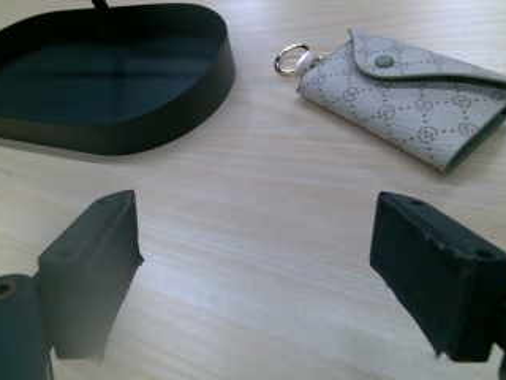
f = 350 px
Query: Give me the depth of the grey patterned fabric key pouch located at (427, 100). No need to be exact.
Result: 18 centimeters
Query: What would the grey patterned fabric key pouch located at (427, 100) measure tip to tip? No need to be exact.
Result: 15 centimeters
